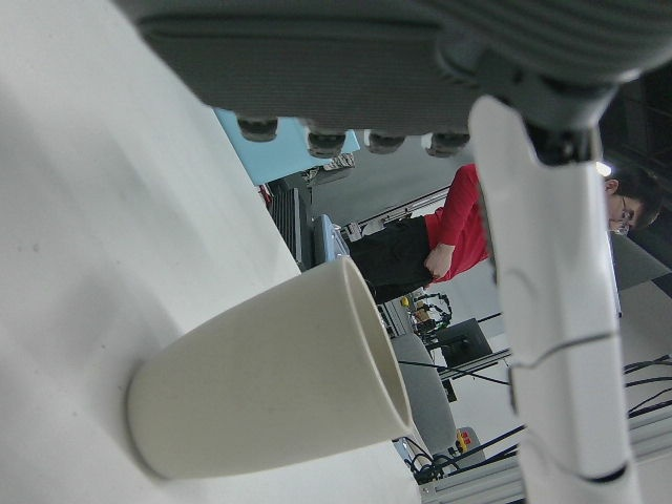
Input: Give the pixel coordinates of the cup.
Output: (x=273, y=383)
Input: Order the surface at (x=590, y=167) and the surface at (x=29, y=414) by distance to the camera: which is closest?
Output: the surface at (x=590, y=167)
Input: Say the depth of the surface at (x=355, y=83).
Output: 8.3 cm
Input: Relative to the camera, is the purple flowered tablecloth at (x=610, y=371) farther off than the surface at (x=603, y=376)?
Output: The camera can't see the purple flowered tablecloth from here.
